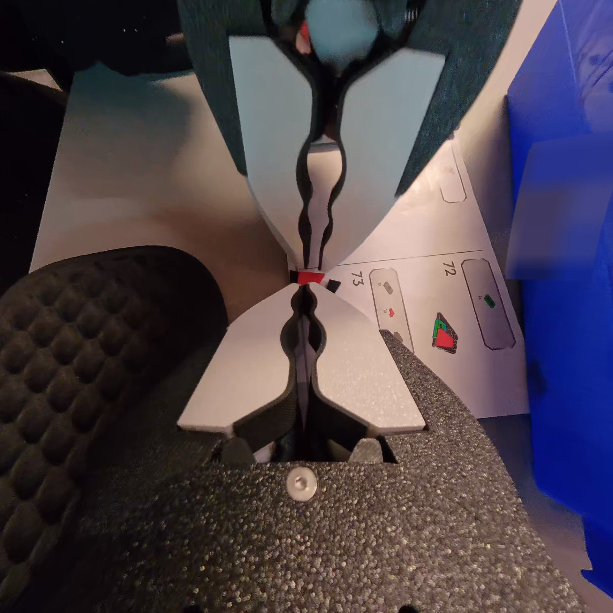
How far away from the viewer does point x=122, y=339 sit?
0.130m
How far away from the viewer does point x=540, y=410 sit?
0.124m
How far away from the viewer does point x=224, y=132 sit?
0.095m
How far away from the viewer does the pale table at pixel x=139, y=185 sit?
0.181m
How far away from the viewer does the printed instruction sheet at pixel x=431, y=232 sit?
0.164m
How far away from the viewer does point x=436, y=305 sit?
0.150m
